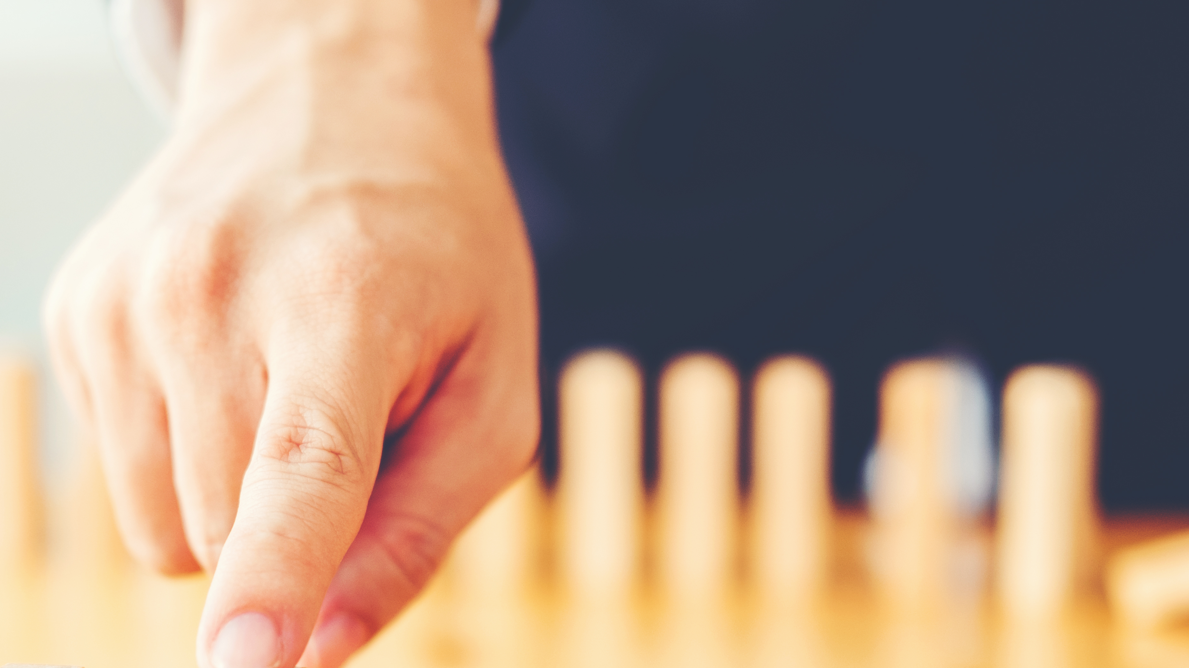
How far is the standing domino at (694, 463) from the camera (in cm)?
102.8
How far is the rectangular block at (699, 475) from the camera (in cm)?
102.8
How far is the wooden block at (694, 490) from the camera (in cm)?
102.8
